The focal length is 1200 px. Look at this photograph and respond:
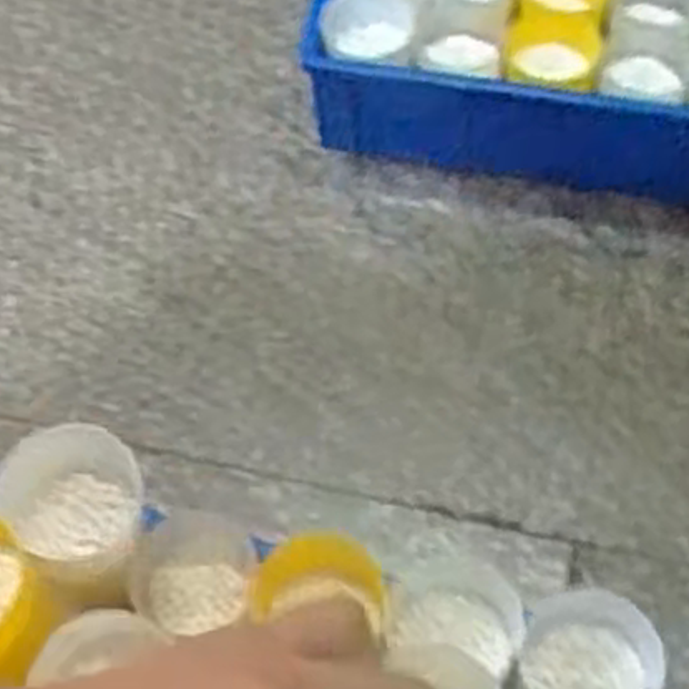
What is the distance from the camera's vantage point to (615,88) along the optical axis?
31.12 inches

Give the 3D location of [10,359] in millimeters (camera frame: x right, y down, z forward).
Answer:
(-227, 10, 818)

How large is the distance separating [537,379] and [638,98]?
0.196 m

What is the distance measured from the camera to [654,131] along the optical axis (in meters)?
0.807

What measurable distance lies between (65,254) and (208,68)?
0.196m

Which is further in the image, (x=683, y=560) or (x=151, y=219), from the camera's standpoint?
(x=151, y=219)

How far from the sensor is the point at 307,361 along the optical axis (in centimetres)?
81.1

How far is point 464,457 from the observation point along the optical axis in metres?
0.763

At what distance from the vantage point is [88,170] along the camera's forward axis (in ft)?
2.939

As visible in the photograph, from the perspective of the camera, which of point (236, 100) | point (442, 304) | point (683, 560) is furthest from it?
point (236, 100)

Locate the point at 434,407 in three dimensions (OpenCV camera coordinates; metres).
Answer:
(0.059, 0.041, 0.785)

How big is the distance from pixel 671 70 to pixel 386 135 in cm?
20.5

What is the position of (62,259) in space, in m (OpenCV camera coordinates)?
(-0.201, -0.060, 0.857)

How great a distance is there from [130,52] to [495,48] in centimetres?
30.7

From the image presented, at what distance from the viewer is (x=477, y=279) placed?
826mm

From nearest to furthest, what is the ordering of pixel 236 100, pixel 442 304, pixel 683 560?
1. pixel 683 560
2. pixel 442 304
3. pixel 236 100

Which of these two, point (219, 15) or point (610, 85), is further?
point (219, 15)

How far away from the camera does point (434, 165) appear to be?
87.0cm

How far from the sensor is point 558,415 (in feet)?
2.531

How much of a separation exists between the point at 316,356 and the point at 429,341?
7.7 cm

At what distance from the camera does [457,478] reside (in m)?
0.759

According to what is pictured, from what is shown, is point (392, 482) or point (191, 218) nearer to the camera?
point (392, 482)

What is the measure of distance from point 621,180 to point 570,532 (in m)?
0.261
